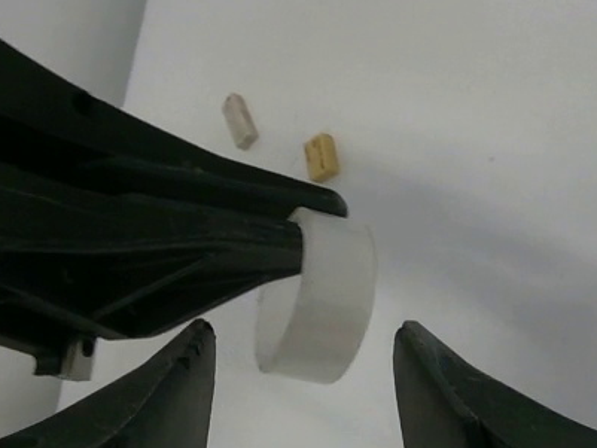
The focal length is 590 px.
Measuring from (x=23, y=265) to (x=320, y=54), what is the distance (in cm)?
36.8

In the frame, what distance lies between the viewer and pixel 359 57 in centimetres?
44.5

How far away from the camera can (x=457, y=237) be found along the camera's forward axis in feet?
1.181

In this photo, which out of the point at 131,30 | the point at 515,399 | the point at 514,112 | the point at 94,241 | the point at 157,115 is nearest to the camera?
the point at 515,399

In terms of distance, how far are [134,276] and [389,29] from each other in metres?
0.316

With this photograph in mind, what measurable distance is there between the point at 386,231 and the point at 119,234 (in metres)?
0.274

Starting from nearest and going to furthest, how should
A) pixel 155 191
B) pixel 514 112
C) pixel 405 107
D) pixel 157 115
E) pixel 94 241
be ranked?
pixel 94 241 < pixel 155 191 < pixel 514 112 < pixel 405 107 < pixel 157 115

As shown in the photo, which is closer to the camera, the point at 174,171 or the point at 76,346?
the point at 174,171

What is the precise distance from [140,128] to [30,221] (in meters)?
0.042

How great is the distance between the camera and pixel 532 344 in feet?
1.037

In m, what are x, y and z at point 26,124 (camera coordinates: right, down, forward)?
(-0.066, -0.024, 0.143)

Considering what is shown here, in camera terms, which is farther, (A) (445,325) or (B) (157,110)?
(B) (157,110)

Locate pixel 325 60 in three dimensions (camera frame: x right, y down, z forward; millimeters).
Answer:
(21, -131, 471)

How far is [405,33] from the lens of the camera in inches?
16.27

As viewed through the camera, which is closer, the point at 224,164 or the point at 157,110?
the point at 224,164

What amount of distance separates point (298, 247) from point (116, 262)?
0.180 feet

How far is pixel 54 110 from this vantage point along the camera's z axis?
0.491ft

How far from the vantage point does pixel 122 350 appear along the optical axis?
2.126ft

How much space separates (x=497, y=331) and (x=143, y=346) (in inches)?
15.92

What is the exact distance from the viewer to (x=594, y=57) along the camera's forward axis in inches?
12.31

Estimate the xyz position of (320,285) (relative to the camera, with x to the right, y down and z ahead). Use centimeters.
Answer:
(0.6, 1.6, 15.5)

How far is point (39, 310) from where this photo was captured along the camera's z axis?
16.6 cm

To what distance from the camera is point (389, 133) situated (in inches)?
16.26
